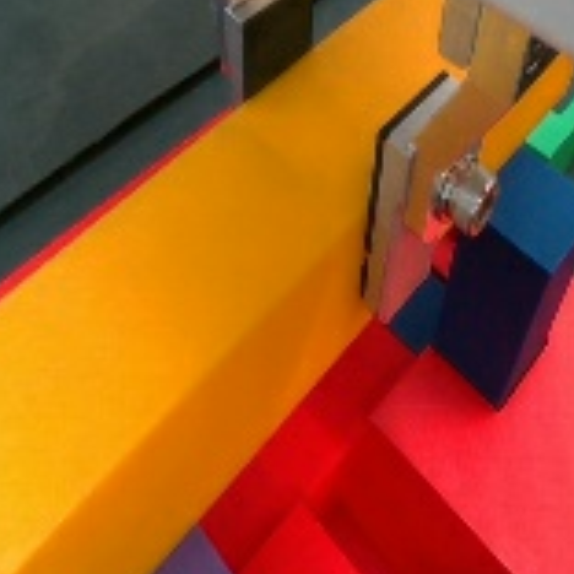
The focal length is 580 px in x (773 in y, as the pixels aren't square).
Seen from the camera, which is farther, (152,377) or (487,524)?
(487,524)

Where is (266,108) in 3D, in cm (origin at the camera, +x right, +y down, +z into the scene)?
(-0.5, -3.1, 13.5)

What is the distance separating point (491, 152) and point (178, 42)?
26.9 cm

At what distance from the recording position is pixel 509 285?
17.4cm

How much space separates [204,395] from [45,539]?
0.03 metres

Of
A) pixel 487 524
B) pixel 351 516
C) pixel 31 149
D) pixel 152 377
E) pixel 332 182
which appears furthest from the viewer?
pixel 31 149

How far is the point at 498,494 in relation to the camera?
18.7 centimetres

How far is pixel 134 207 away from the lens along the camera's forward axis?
0.12 meters

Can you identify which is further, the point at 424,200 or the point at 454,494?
the point at 454,494

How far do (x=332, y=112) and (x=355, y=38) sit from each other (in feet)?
0.08

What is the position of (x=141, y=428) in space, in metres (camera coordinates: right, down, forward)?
(-0.024, 0.018, 0.094)

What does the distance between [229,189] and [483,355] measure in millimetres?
112

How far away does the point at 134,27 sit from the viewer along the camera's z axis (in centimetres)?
36.5

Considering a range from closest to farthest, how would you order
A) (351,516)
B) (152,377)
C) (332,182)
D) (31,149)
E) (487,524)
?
(152,377)
(332,182)
(487,524)
(351,516)
(31,149)

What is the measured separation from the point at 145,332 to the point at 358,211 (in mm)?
46

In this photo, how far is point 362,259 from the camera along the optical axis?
4.99 inches

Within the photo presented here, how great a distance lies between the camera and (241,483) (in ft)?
0.66

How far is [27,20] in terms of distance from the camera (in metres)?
0.33

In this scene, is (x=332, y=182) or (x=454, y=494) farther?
(x=454, y=494)

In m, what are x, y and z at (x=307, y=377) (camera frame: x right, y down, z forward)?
(0.005, 0.015, 0.130)

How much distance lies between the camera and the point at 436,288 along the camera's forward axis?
241 mm

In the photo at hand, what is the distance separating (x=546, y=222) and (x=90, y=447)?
138mm

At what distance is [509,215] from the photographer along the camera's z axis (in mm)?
173
